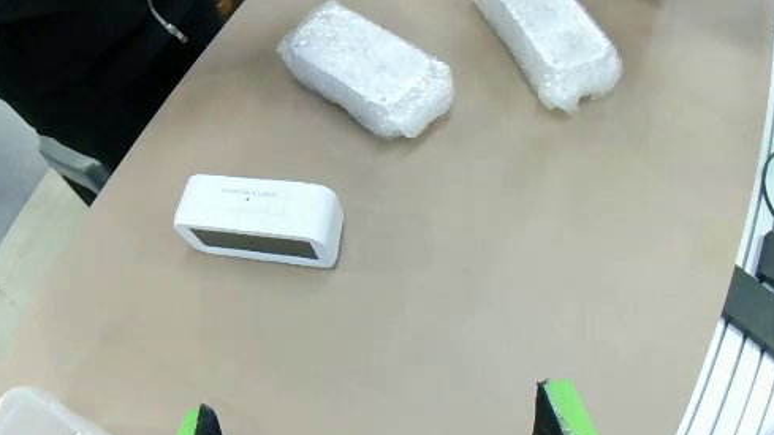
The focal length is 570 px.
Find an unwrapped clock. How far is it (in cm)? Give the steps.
Position in the image: (257, 217)
Edges: (178, 208), (342, 229)
Size in the image = √((342 − 178)² + (229 − 208)²) = 165 px
Real size ≈ 13.8 cm
Depth = focal length × real size ÷ size in the image = 570 × 13.8 ÷ 165 = 47.7 cm
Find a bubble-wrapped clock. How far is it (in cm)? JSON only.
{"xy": [364, 67], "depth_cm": 50.9}
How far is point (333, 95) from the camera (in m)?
0.532
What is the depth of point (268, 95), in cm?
57.9
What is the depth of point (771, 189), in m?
0.593
